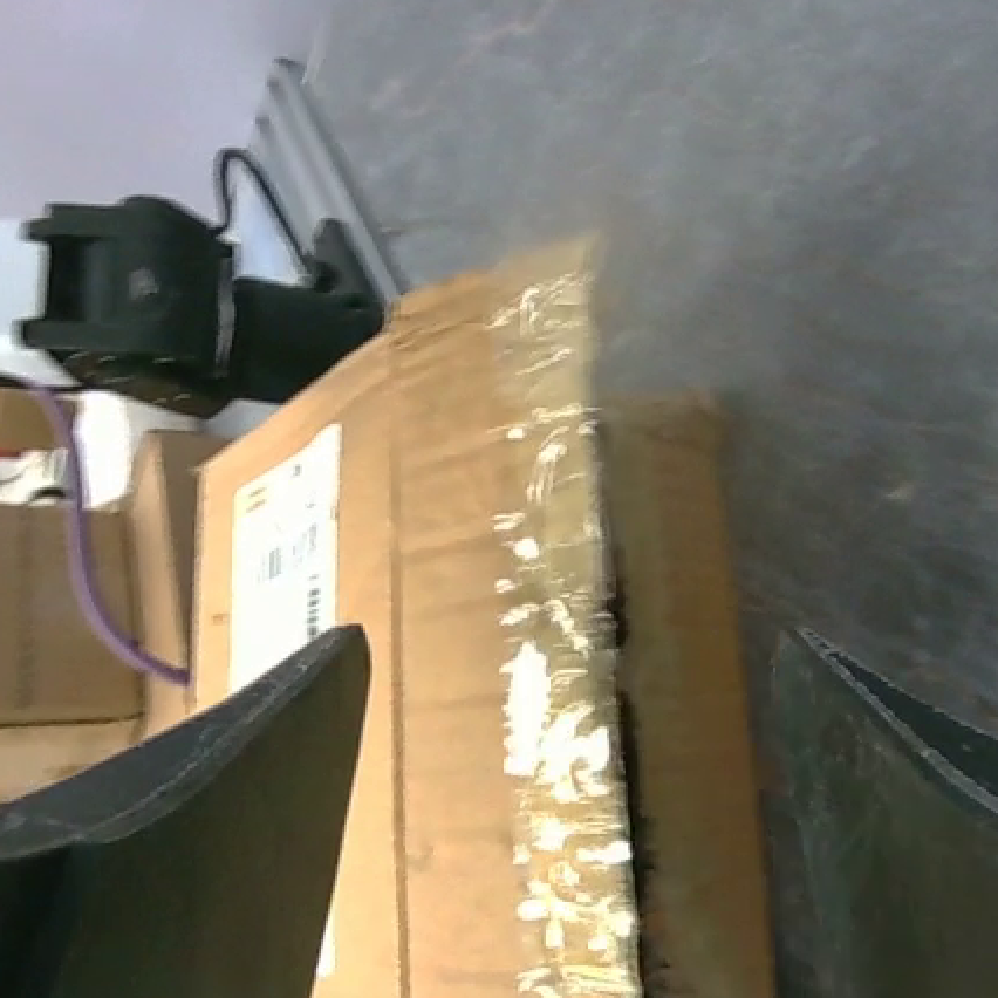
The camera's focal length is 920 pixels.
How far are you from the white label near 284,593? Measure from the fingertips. Measured at the fingertips, my distance to the white label near 284,593 is 12.3 cm.
